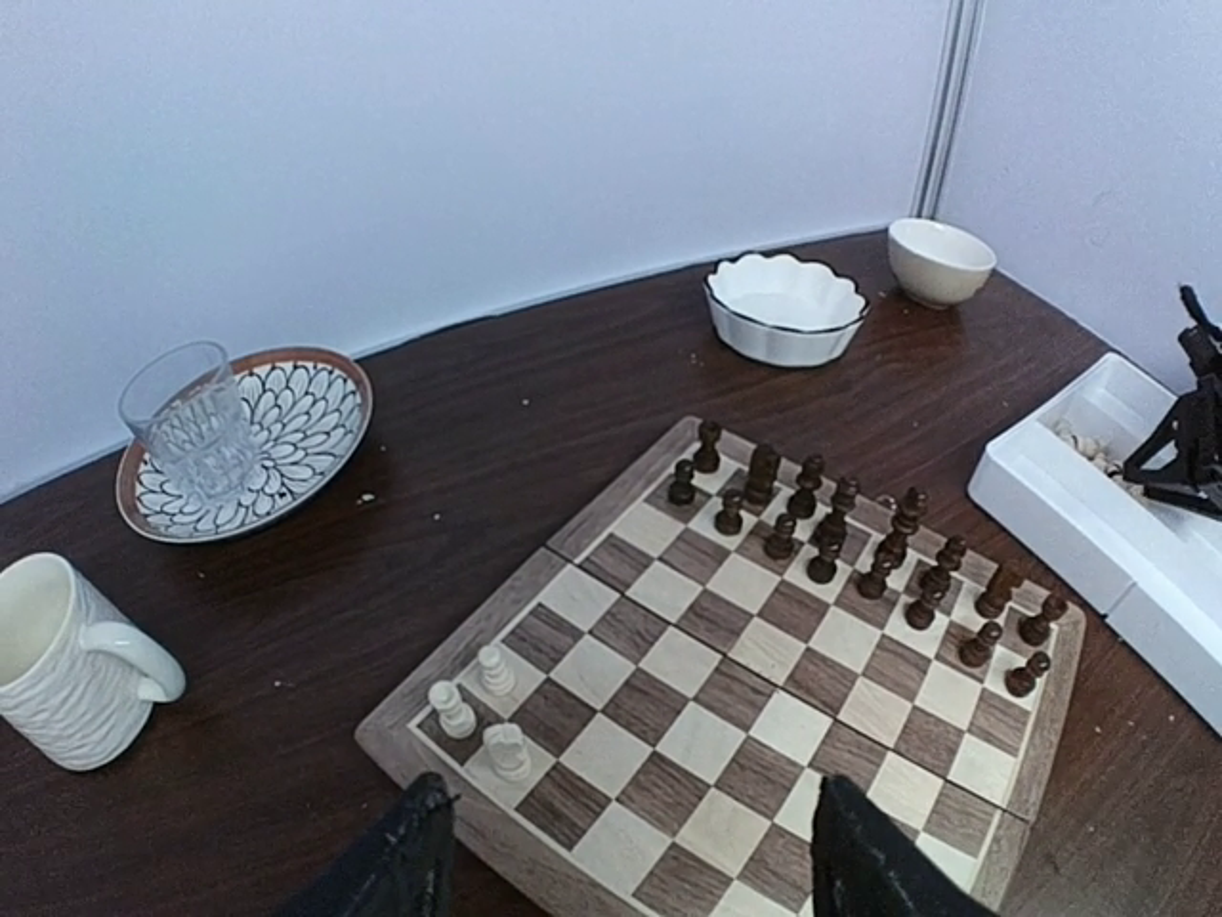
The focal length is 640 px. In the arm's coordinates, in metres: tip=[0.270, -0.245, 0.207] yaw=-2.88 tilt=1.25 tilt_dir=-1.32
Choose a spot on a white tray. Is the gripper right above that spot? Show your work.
White tray: pixel (1138, 558)
Where the gripper would land: below the image
Offset right in the image ≈ 0.319 m
Offset up in the image ≈ 0.166 m
Image right, in the arm's axes = (cos(yaw), sin(yaw)) = (cos(-2.88), sin(-2.88)) = (-0.966, -0.259)
Image up, in the arm's axes = (-sin(yaw), cos(yaw)) = (0.259, -0.966)
Move = offset right × image right + offset up × image up = 0.319 × (-0.966, -0.259) + 0.166 × (0.259, -0.966) = (-0.265, -0.243) m
New position = tip + move = (0.270, -0.245) + (-0.265, -0.243) = (0.005, -0.488) m
Length of the move = √((-0.265)² + (-0.243)²) = 0.360 m
Lined up (within 0.02 m)? 0.360 ≥ 0.02, so no
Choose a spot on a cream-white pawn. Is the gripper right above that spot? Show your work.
Cream-white pawn: pixel (455, 715)
Where the gripper would land: below the image
Offset right in the image ≈ -0.077 m
Offset up in the image ≈ 0.088 m
Image right, in the arm's axes = (cos(yaw), sin(yaw)) = (cos(-2.88), sin(-2.88)) = (-0.966, -0.259)
Image up, in the arm's axes = (-sin(yaw), cos(yaw)) = (0.259, -0.966)
Move = offset right × image right + offset up × image up = -0.077 × (-0.966, -0.259) + 0.088 × (0.259, -0.966) = (0.097, -0.065) m
New position = tip + move = (0.270, -0.245) + (0.097, -0.065) = (0.367, -0.310) m
Length of the move = √(0.097² + (-0.065)²) = 0.117 m
Lined up (within 0.02 m)? 0.117 ≥ 0.02, so no
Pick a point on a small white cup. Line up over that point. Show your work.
Small white cup: pixel (83, 677)
Where the gripper would land: below the image
Offset right in the image ≈ -0.277 m
Offset up in the image ≈ 0.069 m
Image right, in the arm's axes = (cos(yaw), sin(yaw)) = (cos(-2.88), sin(-2.88)) = (-0.966, -0.259)
Image up, in the arm's axes = (-sin(yaw), cos(yaw)) = (0.259, -0.966)
Move = offset right × image right + offset up × image up = -0.277 × (-0.966, -0.259) + 0.069 × (0.259, -0.966) = (0.285, 0.005) m
New position = tip + move = (0.270, -0.245) + (0.285, 0.005) = (0.555, -0.240) m
Length of the move = √(0.285² + 0.005²) = 0.285 m
Lined up before moving (within 0.02 m)? 0.285 ≥ 0.02, so no
